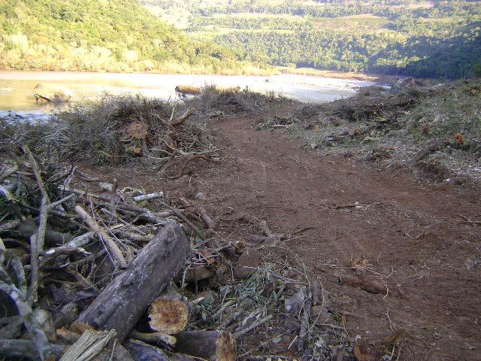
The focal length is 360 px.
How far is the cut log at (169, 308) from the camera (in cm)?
225.4
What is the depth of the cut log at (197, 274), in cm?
308.8
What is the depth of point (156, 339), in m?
2.170
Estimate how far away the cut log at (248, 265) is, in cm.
334.2
